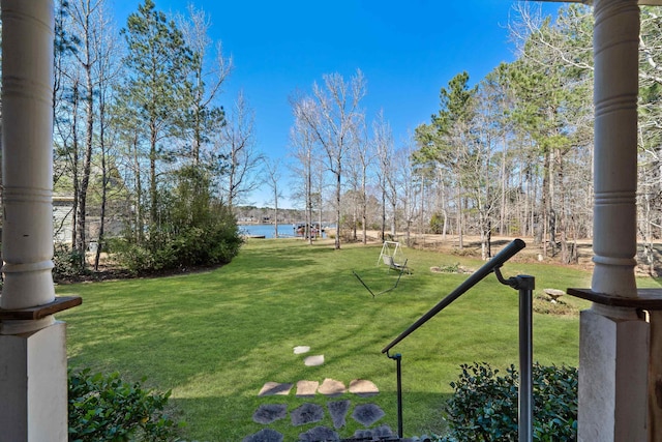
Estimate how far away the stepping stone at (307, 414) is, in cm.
209.2
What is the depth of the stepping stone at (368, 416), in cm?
211.7
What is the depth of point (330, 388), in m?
2.43
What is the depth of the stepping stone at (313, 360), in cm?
294.1
